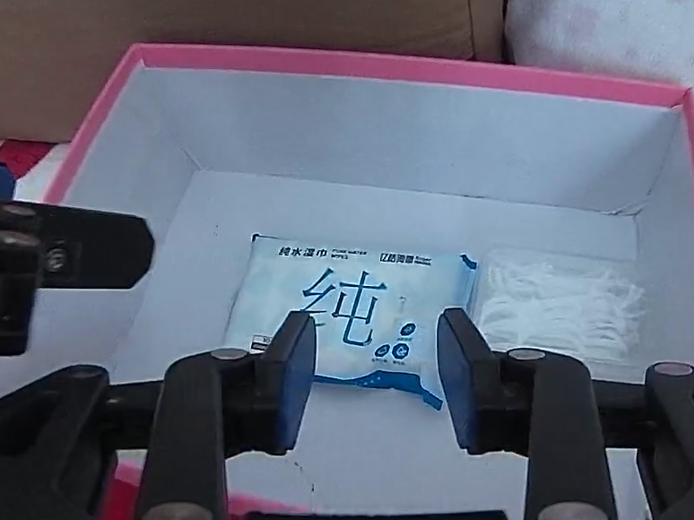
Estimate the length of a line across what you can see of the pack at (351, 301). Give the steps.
True size ≈ 7.2 cm
Endpoints: (333, 384), (364, 249)
Size in the image = √((364 − 333)² + (384 − 249)²) = 139 px
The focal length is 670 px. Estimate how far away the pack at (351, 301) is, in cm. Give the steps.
Distance from the camera = focal length × true size / size in the image = 670 × 7.2 / 139 = 34.7 cm
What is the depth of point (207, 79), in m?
0.344
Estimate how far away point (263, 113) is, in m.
0.358
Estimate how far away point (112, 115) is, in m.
0.323
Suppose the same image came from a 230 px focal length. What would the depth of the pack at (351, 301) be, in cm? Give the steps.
Distance from the camera = focal length × true size / size in the image = 230 × 7.2 / 139 = 11.9 cm
